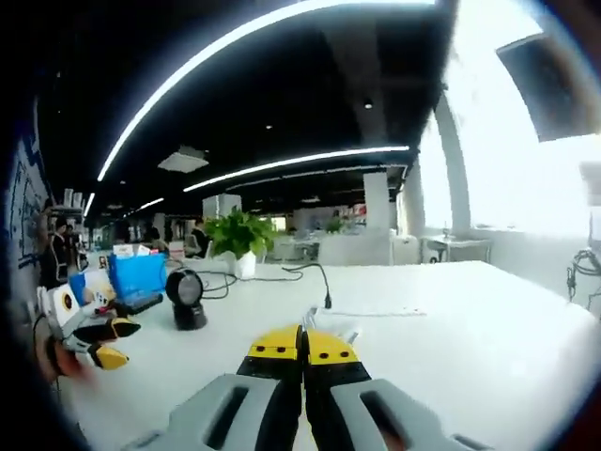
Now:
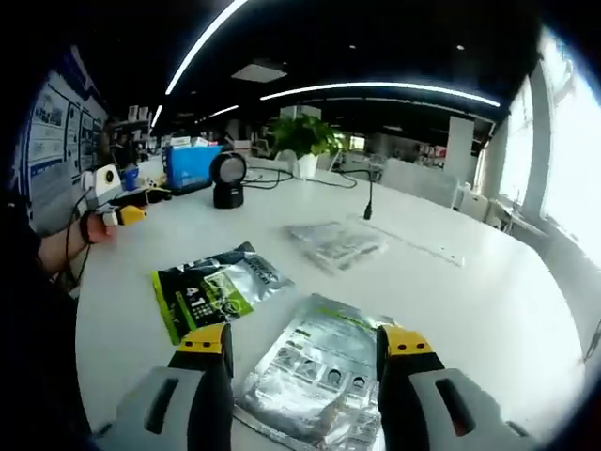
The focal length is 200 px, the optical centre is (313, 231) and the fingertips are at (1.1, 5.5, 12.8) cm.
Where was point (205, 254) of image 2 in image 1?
[197, 385]
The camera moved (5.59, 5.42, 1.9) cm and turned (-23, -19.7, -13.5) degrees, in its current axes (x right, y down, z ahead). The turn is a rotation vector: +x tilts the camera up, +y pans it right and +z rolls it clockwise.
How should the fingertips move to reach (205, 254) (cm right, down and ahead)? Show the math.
In image 1: (197, 385)
Lens distortion: too large to triangulate
Depth ≈ 27.1 cm
Right of the camera ≈ -16.5 cm
Down from the camera ≈ 3.4 cm
From the fingertips = (right, down, depth) - fingertips = (-16.5, 3.4, 27.1) - (1.1, 5.5, 12.8) = (-17.6, -2.1, 14.3) cm
Would closing now pinch that exact spot? no
